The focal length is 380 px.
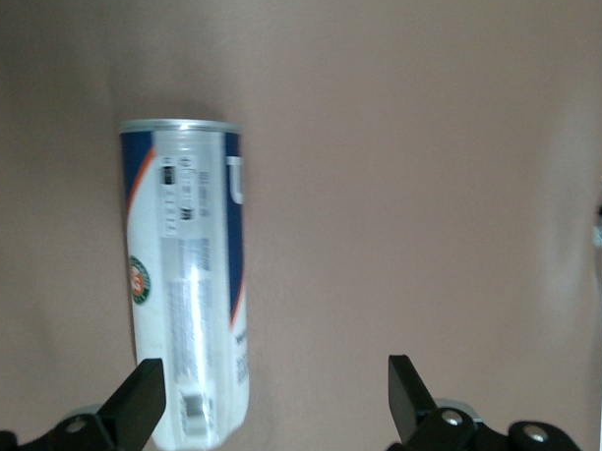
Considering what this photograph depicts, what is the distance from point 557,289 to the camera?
0.41 m

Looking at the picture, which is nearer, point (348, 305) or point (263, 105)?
point (263, 105)

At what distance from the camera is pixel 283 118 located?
0.29 metres

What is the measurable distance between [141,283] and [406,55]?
271 millimetres

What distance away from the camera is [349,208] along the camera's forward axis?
0.32 m

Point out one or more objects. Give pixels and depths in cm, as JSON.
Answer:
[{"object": "can", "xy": [188, 282], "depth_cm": 22.3}]

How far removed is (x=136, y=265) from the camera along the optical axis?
22.9 cm

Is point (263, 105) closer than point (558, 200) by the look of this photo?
Yes

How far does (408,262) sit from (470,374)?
0.15 metres

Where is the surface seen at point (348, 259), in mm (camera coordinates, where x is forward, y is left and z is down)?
(326, -41, 29)

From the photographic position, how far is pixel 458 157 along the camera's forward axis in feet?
1.13

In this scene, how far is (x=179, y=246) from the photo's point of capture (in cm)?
21.9

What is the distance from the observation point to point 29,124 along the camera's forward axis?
246 mm

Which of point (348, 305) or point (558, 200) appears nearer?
point (348, 305)

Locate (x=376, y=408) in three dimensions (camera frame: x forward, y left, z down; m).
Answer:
(0.363, -0.072, 0.175)

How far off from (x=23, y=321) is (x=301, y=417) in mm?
233

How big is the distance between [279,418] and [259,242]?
160mm

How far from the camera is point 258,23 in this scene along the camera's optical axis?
0.28 m
